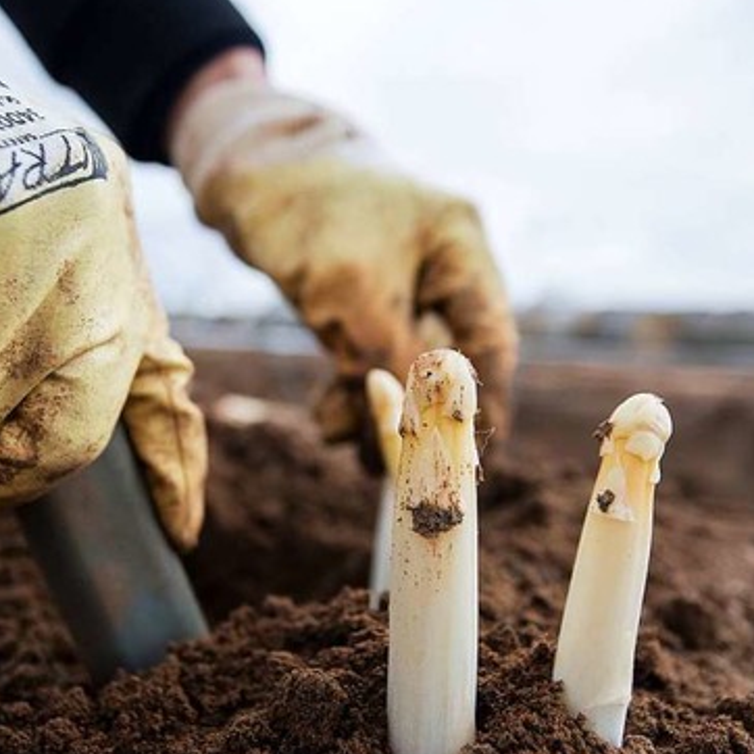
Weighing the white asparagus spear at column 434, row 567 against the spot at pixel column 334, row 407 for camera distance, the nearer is the white asparagus spear at column 434, row 567.
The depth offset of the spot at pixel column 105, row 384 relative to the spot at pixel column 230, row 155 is -18.1 cm.
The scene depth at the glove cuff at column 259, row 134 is 51.8 cm.
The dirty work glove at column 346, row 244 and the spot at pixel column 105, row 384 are 18.9 cm apart.
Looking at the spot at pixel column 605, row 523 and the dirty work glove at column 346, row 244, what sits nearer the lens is the spot at pixel column 605, row 523.
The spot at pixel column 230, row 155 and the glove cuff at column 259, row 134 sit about 1.5 cm from each other.
